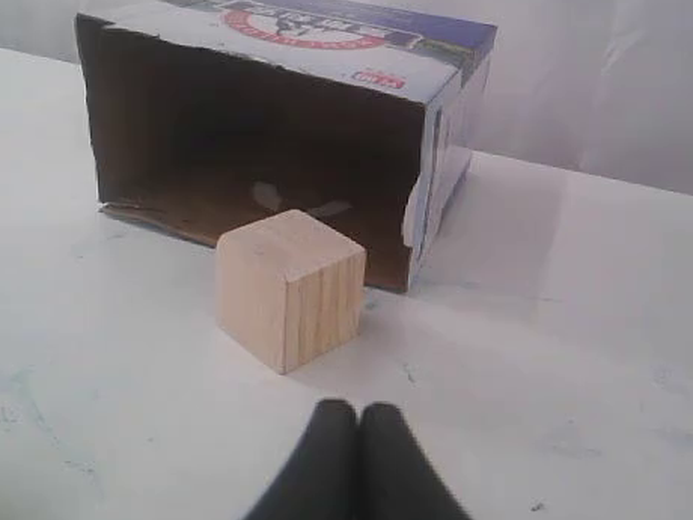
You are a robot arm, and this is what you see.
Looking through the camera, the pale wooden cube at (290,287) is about 15.0 inches away.
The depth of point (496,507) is 13.4 inches.
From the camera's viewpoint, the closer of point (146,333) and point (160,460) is point (160,460).
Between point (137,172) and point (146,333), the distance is 6.9 inches.
